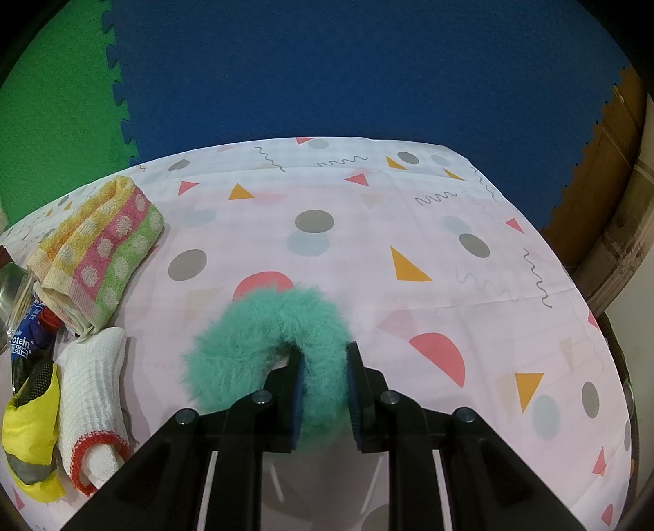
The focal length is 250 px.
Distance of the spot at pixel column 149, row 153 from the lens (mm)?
296
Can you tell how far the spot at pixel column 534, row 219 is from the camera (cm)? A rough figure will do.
47
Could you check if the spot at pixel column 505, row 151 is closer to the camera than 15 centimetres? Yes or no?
no
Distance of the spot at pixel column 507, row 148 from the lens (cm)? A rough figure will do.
34
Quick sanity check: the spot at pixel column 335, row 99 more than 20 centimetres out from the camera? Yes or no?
yes
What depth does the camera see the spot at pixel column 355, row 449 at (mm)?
94
